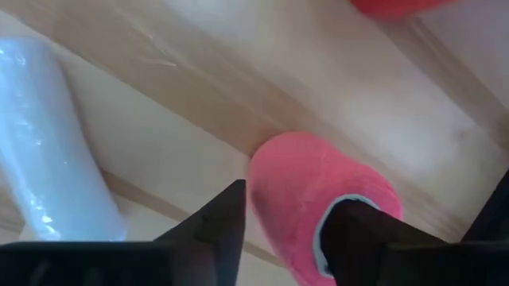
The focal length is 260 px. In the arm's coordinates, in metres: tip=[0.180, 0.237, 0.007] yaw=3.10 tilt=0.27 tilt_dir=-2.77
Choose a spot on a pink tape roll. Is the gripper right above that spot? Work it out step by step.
Pink tape roll: at (318, 183)
Spot straight below the gripper: (281, 188)
Offset right in the picture ≈ 0.003 m
Offset up in the picture ≈ 0.013 m
Picture right, in the arm's axes = (cos(yaw), sin(yaw)) = (cos(3.10), sin(3.10)) = (-0.999, 0.042)
Picture up, in the arm's axes = (-sin(yaw), cos(yaw)) = (-0.042, -0.999)
Move = offset right × picture right + offset up × picture up = 0.003 × (-0.999, 0.042) + 0.013 × (-0.042, -0.999) = (-0.004, -0.013) m
Target = tip + move = (0.180, 0.237) + (-0.004, -0.013) = (0.176, 0.224) m
Length of the move = √((-0.004)² + (-0.013)²) = 0.014 m
Lined up (within 0.02 m)? 0.014 < 0.02, so yes
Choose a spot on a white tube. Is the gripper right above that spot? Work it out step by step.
White tube: at (56, 151)
Spot straight below the gripper: (281, 188)
Offset right in the picture ≈ -0.081 m
Offset up in the picture ≈ 0.021 m
Picture right, in the arm's axes = (cos(yaw), sin(yaw)) = (cos(3.10), sin(3.10)) = (-0.999, 0.042)
Picture up, in the arm's axes = (-sin(yaw), cos(yaw)) = (-0.042, -0.999)
Move = offset right × picture right + offset up × picture up = -0.081 × (-0.999, 0.042) + 0.021 × (-0.042, -0.999) = (0.080, -0.024) m
Target = tip + move = (0.180, 0.237) + (0.080, -0.024) = (0.260, 0.213) m
Length of the move = √(0.080² + (-0.024)²) = 0.084 m
Lined up (within 0.02 m)? 0.084 ≥ 0.02, so no
